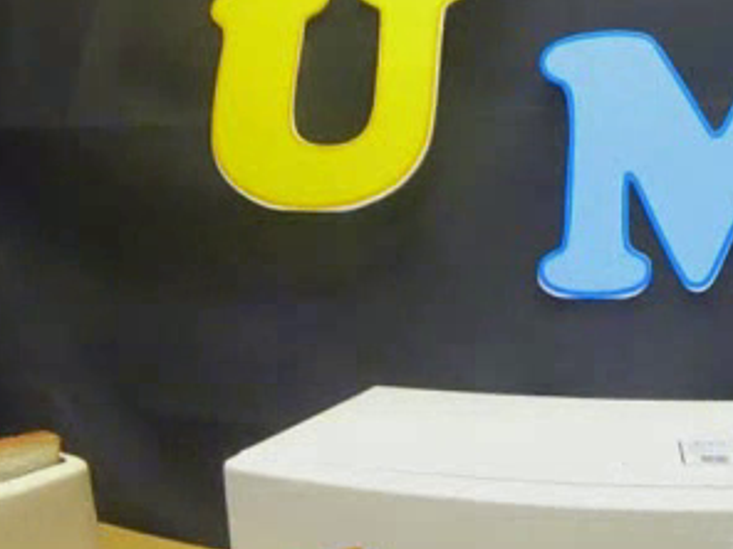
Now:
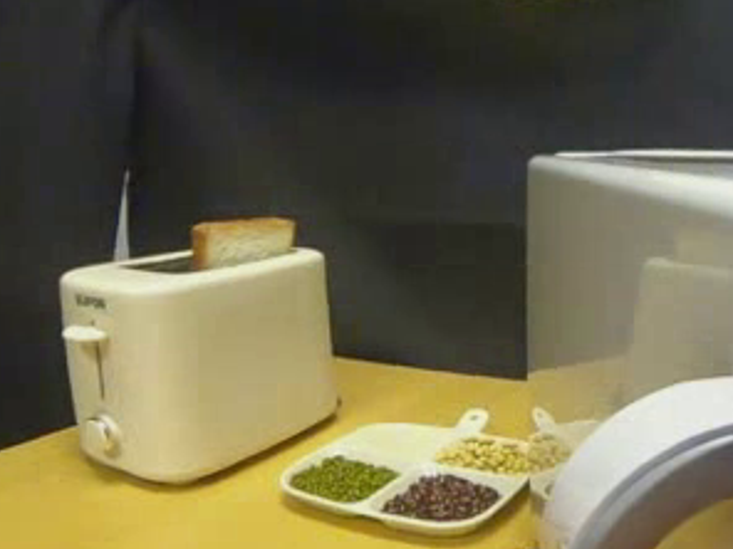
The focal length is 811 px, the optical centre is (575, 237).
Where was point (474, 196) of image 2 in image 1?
[231, 395]
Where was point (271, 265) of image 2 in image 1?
[39, 479]
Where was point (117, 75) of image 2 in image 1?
out of view
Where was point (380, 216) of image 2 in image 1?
[150, 403]
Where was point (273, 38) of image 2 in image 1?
[56, 220]
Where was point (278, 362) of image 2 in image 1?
out of view
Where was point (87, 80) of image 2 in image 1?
out of view
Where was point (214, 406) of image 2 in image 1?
out of view
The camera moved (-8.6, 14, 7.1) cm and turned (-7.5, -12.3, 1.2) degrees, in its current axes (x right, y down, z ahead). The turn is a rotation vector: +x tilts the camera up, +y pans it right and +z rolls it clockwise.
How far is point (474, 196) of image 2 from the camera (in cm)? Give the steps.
Match in image 1: (231, 395)
Lens distortion: too large to triangulate
Depth by eye: about 81.7 cm
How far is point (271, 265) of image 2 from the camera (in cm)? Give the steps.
Match in image 1: (39, 479)
Lens distortion: too large to triangulate
Depth by eye: about 58.6 cm
